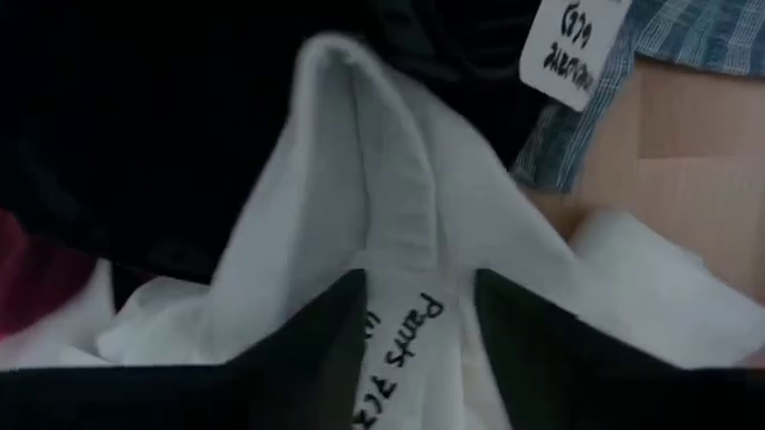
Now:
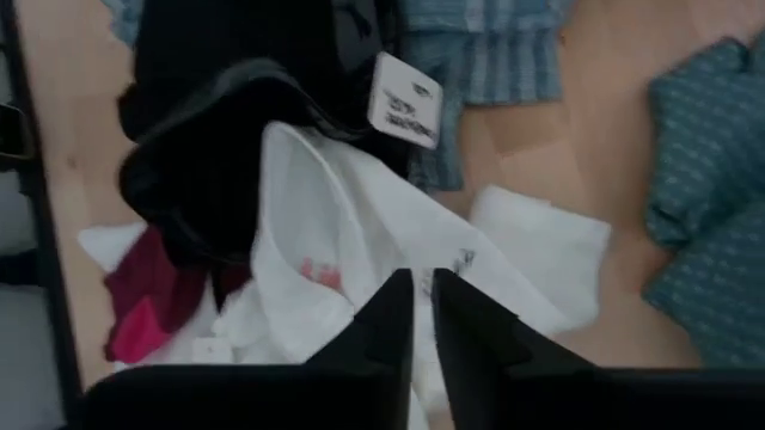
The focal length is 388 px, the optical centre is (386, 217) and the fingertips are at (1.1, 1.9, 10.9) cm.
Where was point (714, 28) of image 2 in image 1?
out of view
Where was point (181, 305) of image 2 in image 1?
[45, 285]
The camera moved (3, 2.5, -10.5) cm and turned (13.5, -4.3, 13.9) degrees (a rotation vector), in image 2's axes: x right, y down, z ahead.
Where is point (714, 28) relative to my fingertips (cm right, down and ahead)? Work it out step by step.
Same point in image 1: out of view, so can't triangulate
Depth ≈ 22.8 cm
Right of the camera ≈ 19.5 cm
Down from the camera ≈ -11.3 cm
Offset = (right, down, depth) - fingertips = (19.5, -11.3, 22.8) - (1.1, 1.9, 10.9) = (18.4, -13.2, 11.9) cm
Between the fingers? no
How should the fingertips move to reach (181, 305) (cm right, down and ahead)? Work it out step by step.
Same point in image 1: (45, 285)
Lens distortion: small
Without the rotation = (45, 285) rotated by (-13.5, 4.3, -13.9) degrees = (102, 459)
Shift in y = 459 - 305 = 154 px
Pixels from centre = 459 - 217 = 242 px
Depth = (focal length · move down - pixels from centre · move ahead) / shift = (388 · 2.5 - 242 · (-10.5)) / 154 = (970 - (-2541)) / 154 = 3511 / 154 = 22.8 cm
Right of the camera ≈ -12.2 cm
Down from the camera ≈ 5.2 cm
Offset = (right, down, depth) - fingertips = (-12.2, 5.2, 22.8) - (1.1, 1.9, 10.9) = (-13.3, 3.3, 11.9) cm
Between the fingers? no
